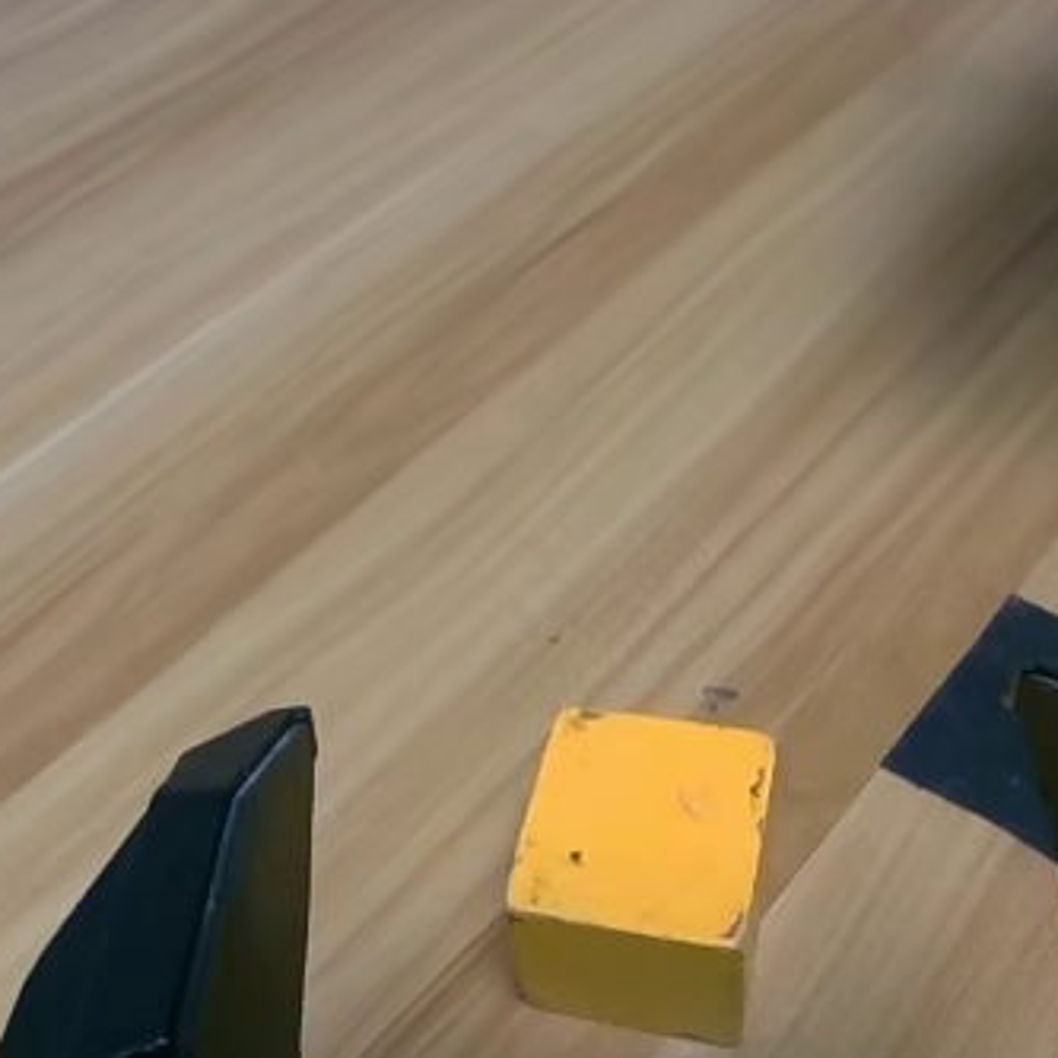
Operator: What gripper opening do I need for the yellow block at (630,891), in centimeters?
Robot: 3.7cm
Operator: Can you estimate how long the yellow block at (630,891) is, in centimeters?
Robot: 5.2cm
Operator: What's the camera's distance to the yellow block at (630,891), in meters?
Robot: 0.189m
